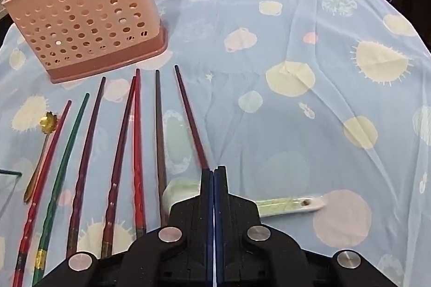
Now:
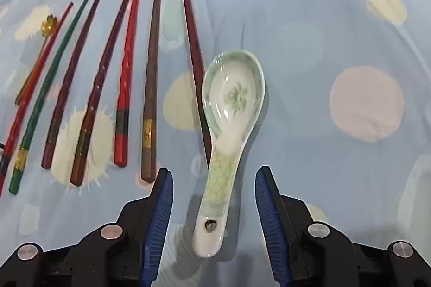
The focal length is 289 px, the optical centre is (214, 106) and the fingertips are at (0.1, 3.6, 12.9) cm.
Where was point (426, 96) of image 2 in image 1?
[389, 208]
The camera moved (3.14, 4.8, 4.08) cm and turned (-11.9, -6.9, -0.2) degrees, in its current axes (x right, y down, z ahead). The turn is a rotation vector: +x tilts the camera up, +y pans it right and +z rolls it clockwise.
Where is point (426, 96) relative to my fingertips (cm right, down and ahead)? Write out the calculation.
Match in image 1: (389, 208)
Lens distortion: too large to triangulate
Depth ≈ 13.6 cm
Right of the camera ≈ 12.4 cm
Down from the camera ≈ -0.6 cm
From the fingertips = (right, down, depth) − fingertips = (12.4, -0.6, 13.6) − (0.1, 3.6, 12.9) = (12.3, -4.2, 0.7) cm
Between the fingers? no
